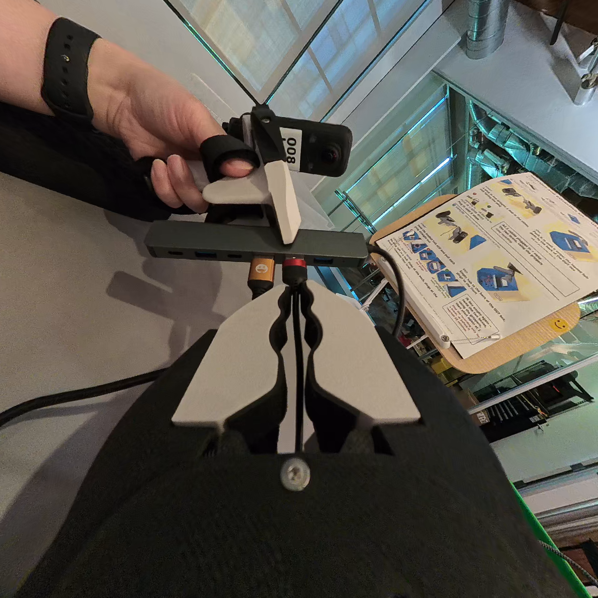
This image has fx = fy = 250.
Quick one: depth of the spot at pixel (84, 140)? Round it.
roughly 0.23 m
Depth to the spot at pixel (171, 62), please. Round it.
roughly 2.07 m
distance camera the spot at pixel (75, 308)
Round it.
roughly 0.16 m
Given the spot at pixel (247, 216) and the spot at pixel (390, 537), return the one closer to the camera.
the spot at pixel (390, 537)
